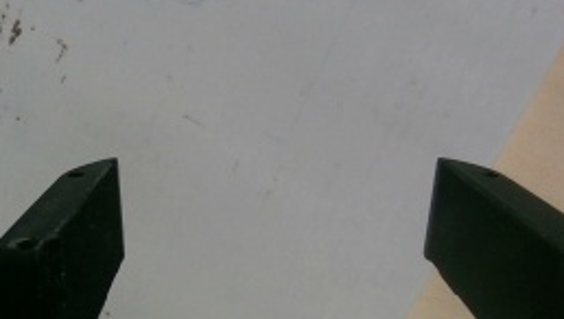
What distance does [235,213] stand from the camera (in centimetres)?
30.9

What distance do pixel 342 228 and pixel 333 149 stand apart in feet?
0.168

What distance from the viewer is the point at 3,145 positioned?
0.987 ft

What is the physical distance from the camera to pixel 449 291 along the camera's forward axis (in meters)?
0.331

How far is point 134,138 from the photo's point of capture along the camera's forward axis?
11.92 inches

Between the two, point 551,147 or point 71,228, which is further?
point 551,147

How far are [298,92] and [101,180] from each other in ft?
0.721

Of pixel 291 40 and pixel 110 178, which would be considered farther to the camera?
pixel 291 40

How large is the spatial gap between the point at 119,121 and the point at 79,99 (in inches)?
1.17

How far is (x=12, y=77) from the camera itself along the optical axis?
29.6 cm

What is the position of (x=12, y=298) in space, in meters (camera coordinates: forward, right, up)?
(0.067, -0.040, -0.021)

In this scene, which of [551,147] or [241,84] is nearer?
[241,84]

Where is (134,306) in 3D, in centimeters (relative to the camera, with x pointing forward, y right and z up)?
(31.5, -10.1, -10.1)

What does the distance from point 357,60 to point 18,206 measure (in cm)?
24.4

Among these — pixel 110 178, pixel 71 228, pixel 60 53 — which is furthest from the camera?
pixel 60 53

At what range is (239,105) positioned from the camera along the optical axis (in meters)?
0.302

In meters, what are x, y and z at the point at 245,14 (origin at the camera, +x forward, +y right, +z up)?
(0.297, -0.023, 0.091)

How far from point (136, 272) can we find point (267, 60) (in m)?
0.165

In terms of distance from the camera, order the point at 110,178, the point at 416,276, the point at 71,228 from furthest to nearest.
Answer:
1. the point at 416,276
2. the point at 110,178
3. the point at 71,228

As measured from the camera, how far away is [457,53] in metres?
0.302

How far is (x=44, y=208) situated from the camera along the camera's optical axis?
7.8cm

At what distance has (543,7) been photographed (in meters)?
0.301
